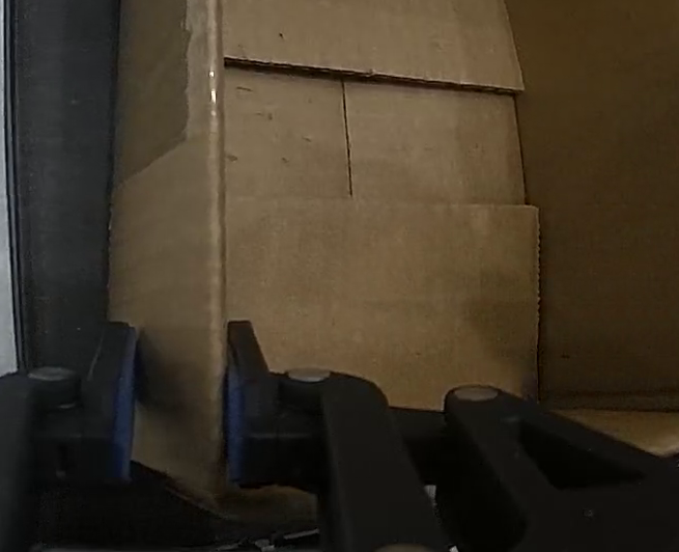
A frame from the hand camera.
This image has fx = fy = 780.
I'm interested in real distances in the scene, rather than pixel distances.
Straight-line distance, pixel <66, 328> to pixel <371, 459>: 5.7 inches.
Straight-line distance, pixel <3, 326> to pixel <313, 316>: 3.4 inches.
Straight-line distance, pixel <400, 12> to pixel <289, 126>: 2.2 inches.
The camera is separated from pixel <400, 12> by 9.6 inches.
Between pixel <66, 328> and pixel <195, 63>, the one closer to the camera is pixel <195, 63>.
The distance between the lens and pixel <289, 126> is 9.0 inches.
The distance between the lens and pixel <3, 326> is 7.9 inches.
